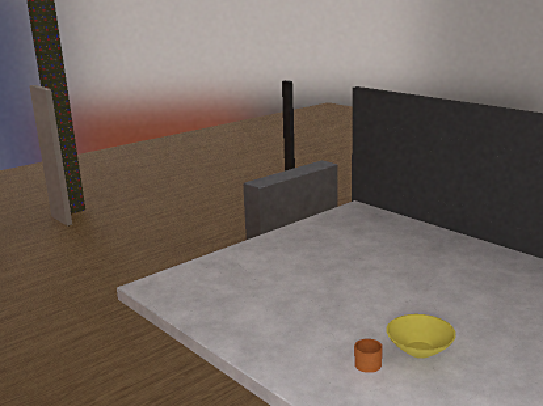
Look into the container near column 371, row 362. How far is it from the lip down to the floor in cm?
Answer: 3.0
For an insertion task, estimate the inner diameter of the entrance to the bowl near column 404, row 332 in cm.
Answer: 10.5
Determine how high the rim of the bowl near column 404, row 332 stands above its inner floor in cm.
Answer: 3.3
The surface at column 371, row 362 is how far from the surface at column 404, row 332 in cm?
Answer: 10.9
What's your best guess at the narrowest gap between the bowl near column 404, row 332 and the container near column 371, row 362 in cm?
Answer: 1.8
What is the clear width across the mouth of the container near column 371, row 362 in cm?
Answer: 3.9
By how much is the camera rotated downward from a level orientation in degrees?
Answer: 20
